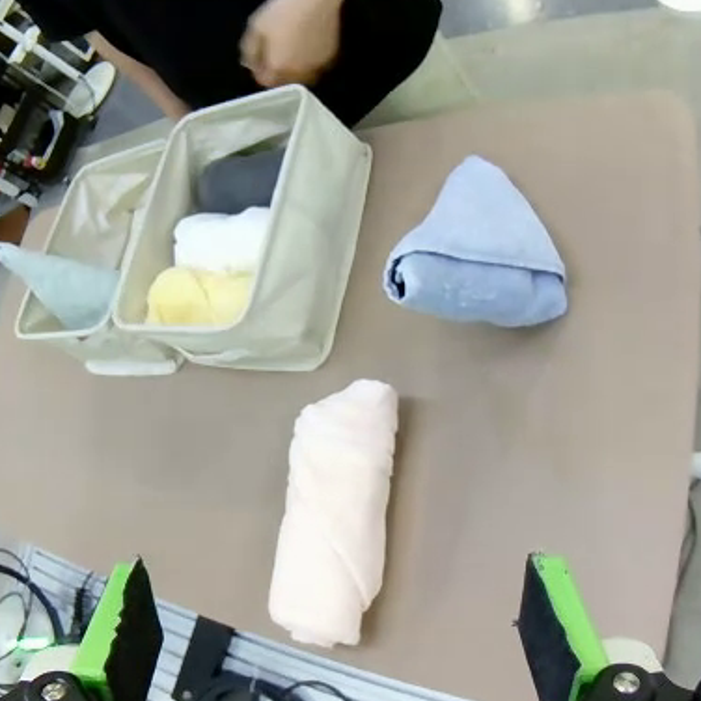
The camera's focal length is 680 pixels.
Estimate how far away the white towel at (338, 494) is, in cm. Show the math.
Real size ≈ 23.4 cm
Opposite edges: (318, 643), (354, 383)
Size in the image = √((354 - 318)² + (643 - 383)²) = 262 px
Distance = focal length · real size / size in the image = 680 · 23.4 / 262 = 60.7 cm
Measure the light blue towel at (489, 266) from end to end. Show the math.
Real size ≈ 14.0 cm
Opposite edges: (426, 219), (556, 316)
Size in the image = √((556 - 426)² + (316 - 219)²) = 162 px
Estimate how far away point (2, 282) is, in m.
3.266
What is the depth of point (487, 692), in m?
0.524
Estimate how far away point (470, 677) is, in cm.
53.7
